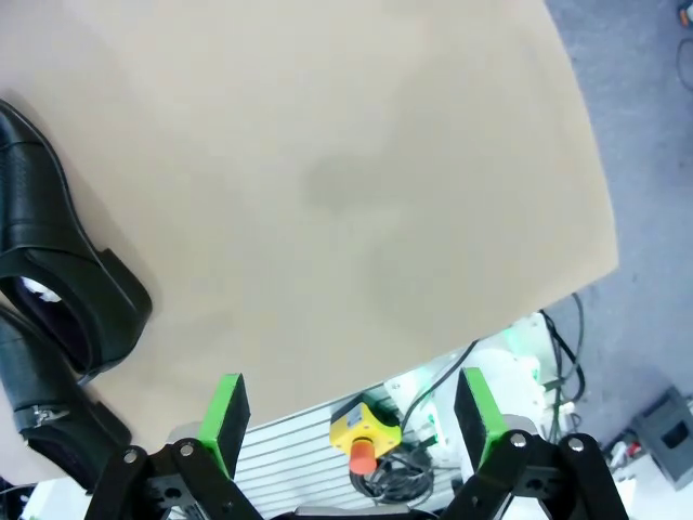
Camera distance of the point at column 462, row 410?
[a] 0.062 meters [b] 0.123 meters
b
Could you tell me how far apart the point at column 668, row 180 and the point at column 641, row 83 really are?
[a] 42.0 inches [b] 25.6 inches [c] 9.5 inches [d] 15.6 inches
d
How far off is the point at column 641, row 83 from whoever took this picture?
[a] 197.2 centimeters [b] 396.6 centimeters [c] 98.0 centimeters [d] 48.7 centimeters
c
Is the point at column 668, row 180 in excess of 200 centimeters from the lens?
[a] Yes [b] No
b
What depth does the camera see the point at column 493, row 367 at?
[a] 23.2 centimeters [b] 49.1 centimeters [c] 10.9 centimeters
b
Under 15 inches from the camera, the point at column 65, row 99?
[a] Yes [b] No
a
